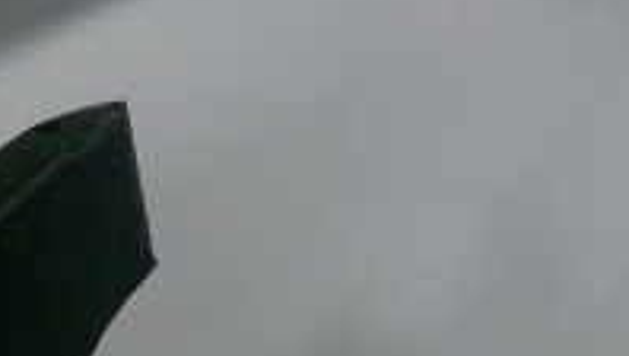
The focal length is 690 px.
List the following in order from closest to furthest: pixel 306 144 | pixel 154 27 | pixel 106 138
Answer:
pixel 106 138 → pixel 306 144 → pixel 154 27

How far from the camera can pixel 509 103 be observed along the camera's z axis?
18.2 cm

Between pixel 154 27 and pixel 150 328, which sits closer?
pixel 150 328

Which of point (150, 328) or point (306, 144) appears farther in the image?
point (306, 144)

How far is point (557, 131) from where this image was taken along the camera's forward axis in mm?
176

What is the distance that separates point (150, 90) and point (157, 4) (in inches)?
1.35

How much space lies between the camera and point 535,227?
159 millimetres

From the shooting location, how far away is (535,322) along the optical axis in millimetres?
144

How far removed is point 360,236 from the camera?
15.8 cm

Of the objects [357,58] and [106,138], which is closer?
[106,138]

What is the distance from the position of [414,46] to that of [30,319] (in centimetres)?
14.3

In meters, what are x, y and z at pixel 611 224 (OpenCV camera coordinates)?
(0.071, 0.011, 0.159)

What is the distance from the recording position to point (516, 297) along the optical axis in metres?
0.148

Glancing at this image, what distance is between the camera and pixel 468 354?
14.0cm

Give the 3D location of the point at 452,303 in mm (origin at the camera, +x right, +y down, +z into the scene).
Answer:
(30, 27, 147)

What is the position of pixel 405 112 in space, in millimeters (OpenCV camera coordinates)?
(24, -17, 180)

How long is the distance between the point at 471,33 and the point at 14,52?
12.6cm

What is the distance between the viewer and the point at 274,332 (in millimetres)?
145

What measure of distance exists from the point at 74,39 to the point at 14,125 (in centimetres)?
3.2

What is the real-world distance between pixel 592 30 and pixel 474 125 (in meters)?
0.057

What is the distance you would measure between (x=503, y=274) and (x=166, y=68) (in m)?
0.104

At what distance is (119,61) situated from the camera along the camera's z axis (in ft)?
0.628

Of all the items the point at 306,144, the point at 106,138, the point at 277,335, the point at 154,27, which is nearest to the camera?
the point at 106,138
